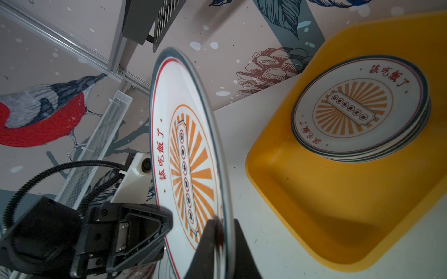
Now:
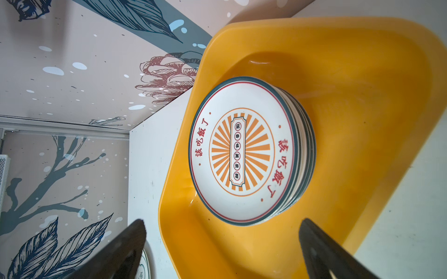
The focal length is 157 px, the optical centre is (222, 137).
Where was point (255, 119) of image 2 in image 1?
[370, 85]
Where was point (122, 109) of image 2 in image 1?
[210, 93]
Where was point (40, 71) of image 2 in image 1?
[187, 44]
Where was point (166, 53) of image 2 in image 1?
[281, 46]
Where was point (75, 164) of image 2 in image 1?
hidden
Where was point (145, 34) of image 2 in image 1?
[277, 28]
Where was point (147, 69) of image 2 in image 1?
[256, 58]
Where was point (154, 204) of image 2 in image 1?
hidden
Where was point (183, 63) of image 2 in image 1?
[287, 58]
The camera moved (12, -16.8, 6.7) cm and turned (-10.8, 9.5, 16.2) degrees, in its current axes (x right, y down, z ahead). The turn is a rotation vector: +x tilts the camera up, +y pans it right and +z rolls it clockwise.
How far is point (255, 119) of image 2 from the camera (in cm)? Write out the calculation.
In image 1: (370, 85)
Lens distortion: small
Without the rotation = (370, 85) rotated by (10.8, -9.5, -16.2) degrees = (316, 23)
Shift in y = 23 − 119 = -96 px
Pixels from centre = 23 − 137 = -114 px
Depth = (focal length × move down − pixels from centre × move ahead) ÷ shift = (157 × (-16.8) − (-114) × 6.7) ÷ (-96) = (-2637.6 − (-763.8)) ÷ (-96) = -1873.8 ÷ (-96) = 19.5 cm
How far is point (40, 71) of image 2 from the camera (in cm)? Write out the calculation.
In image 1: (187, 44)
Lens distortion: small, but non-square pixels can throw off triangulation
Depth ≈ 33.0 cm
